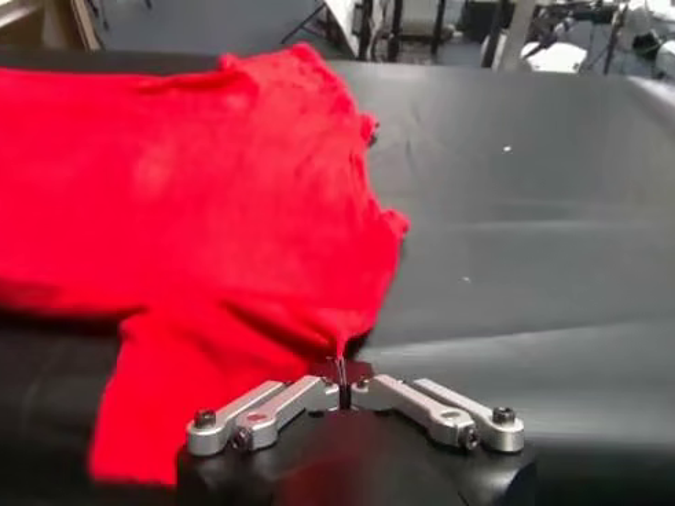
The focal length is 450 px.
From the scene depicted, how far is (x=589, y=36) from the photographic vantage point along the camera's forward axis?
3031 mm

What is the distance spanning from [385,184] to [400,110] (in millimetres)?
165

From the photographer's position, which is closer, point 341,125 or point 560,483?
point 560,483

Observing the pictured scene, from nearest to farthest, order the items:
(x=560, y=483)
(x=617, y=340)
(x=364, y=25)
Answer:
1. (x=560, y=483)
2. (x=617, y=340)
3. (x=364, y=25)

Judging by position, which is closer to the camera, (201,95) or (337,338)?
(337,338)

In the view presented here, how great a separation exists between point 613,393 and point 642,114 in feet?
1.488

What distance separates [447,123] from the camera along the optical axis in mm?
535

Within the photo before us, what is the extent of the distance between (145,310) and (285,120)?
0.872 feet

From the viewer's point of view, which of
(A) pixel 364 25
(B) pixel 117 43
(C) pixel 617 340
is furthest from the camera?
(B) pixel 117 43

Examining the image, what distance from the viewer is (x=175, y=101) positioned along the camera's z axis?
0.492 meters

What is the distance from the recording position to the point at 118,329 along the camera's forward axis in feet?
0.920

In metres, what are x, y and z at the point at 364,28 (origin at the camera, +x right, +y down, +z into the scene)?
(0.130, -1.080, 2.196)

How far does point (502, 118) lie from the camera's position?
55.1 cm

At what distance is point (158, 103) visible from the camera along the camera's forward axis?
0.486m

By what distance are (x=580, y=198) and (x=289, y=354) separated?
31.8 cm

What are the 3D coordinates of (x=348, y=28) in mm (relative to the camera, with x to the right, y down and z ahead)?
(68, -1472, 2989)

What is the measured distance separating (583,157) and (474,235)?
204mm

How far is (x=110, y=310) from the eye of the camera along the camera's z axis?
0.280 meters

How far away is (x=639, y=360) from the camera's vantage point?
29.2cm

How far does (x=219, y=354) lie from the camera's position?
263 mm

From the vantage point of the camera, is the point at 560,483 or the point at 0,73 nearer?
the point at 560,483

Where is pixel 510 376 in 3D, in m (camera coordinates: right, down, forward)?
(0.105, 0.075, 0.278)

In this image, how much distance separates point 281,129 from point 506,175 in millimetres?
228
